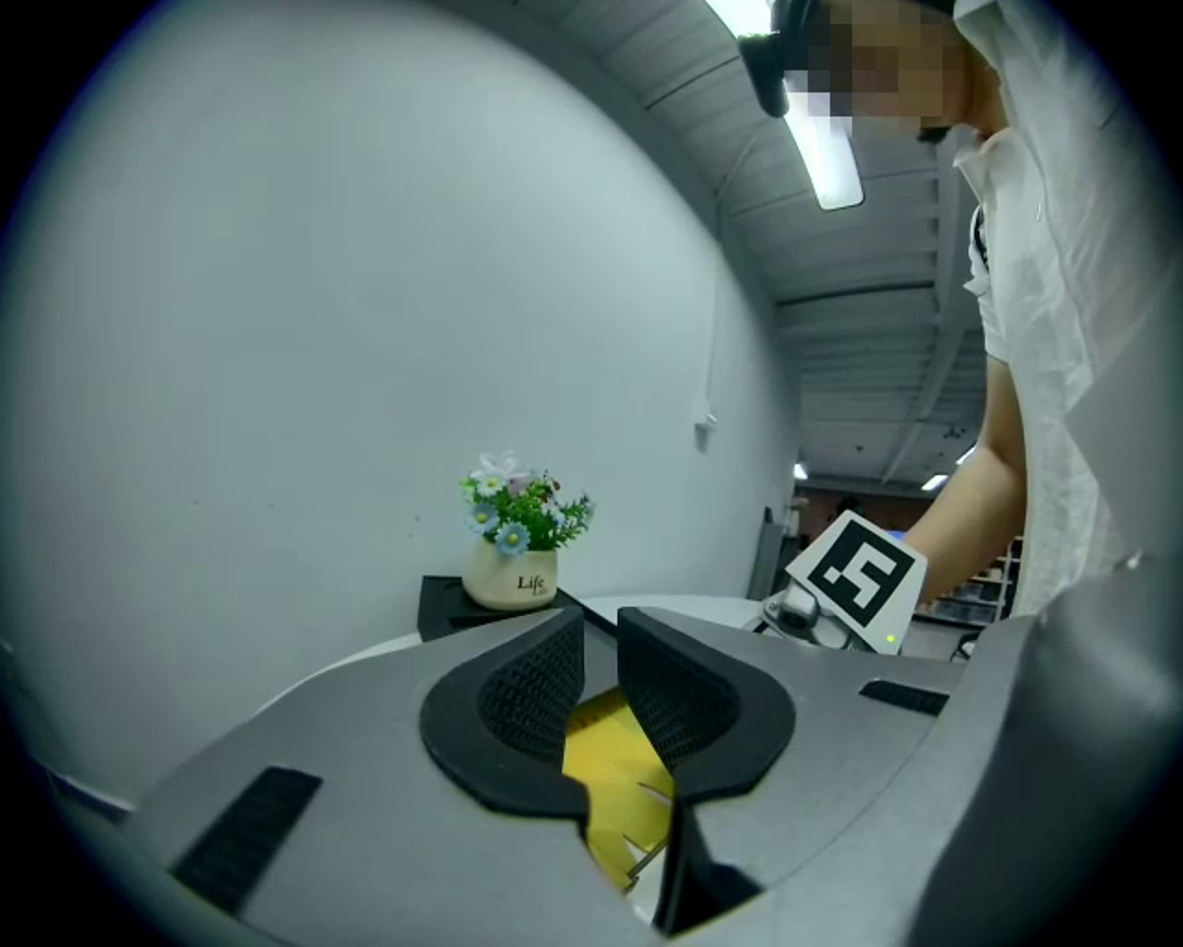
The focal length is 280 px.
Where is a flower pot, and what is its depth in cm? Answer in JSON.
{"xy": [503, 583], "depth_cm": 30.5}
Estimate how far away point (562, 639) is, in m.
0.091
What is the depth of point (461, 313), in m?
0.389
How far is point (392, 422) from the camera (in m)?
0.343
